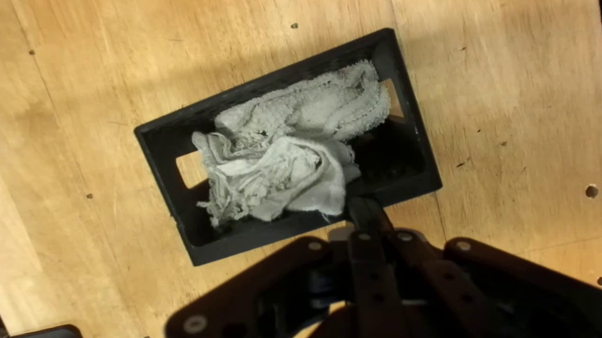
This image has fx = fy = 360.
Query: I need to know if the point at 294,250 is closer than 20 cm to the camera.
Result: yes
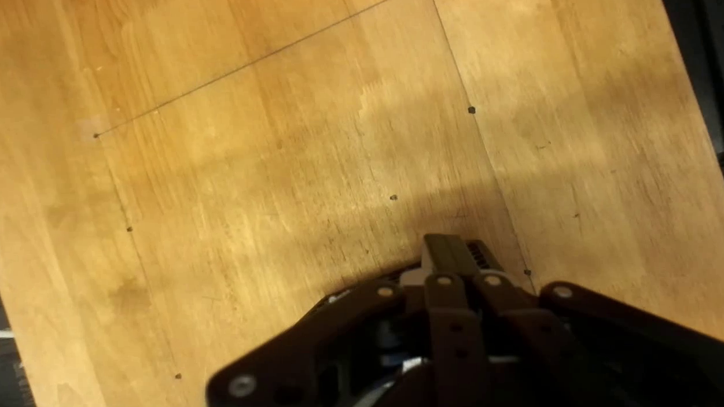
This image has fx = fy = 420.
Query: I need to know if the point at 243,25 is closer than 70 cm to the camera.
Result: yes
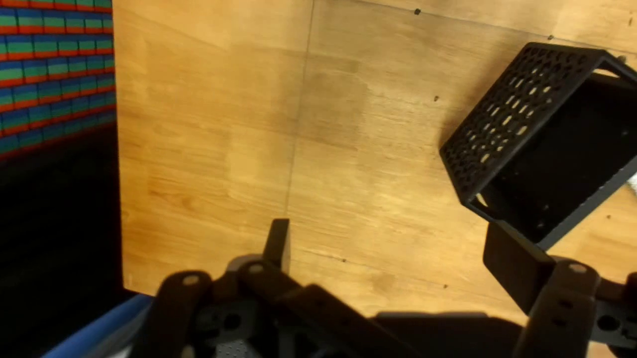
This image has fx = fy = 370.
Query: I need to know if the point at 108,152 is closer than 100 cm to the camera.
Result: yes
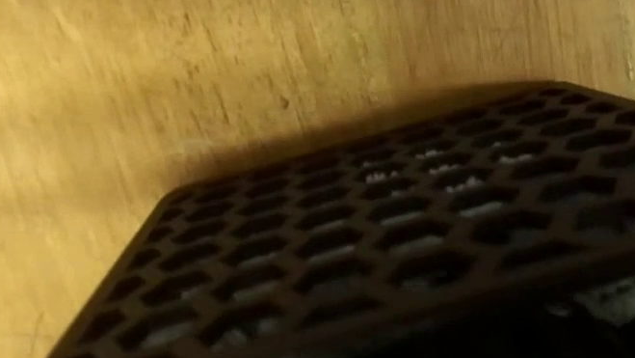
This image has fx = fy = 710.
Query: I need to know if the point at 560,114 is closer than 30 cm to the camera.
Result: yes
